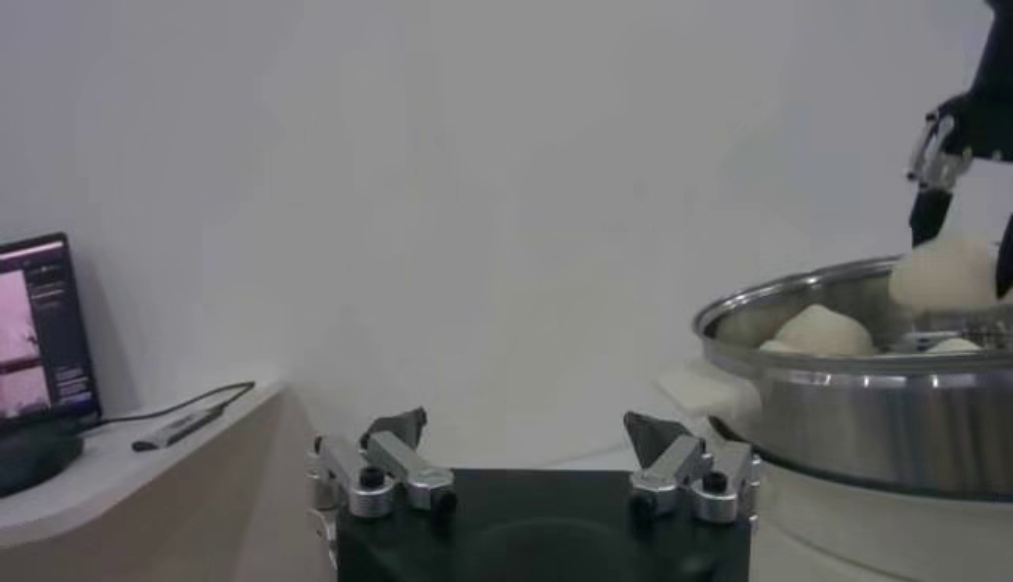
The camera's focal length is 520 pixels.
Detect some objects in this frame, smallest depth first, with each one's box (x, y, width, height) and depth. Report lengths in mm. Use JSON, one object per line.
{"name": "stainless steel steamer pot", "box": [693, 258, 320, 242], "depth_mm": 246}
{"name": "black laptop", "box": [0, 234, 100, 204], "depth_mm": 692}

